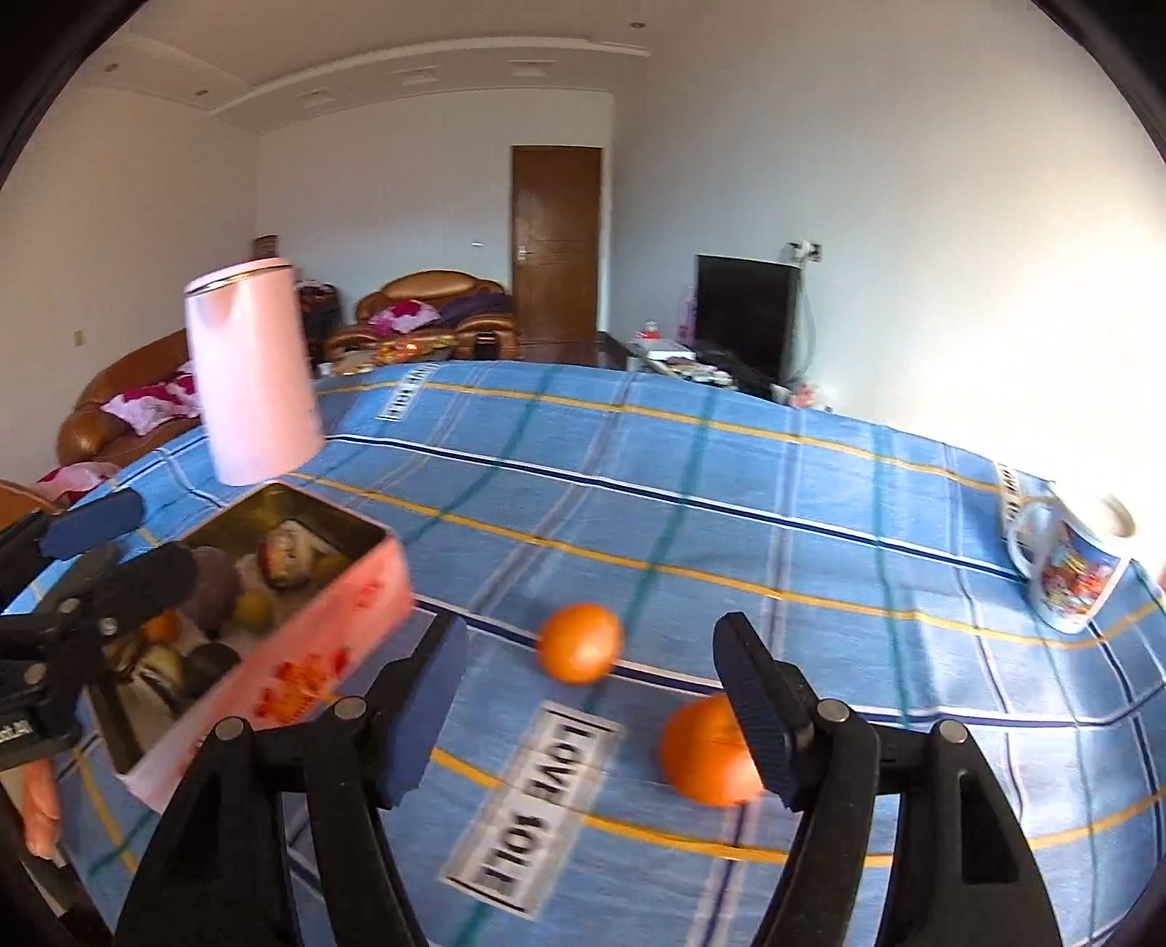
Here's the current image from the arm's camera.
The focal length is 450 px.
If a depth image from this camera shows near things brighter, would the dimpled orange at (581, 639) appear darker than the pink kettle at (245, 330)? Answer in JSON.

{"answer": "no"}

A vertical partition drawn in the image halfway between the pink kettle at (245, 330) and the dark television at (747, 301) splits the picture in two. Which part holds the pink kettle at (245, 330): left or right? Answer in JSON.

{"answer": "left"}

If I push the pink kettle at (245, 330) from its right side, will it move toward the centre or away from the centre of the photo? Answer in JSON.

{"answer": "away from the centre"}

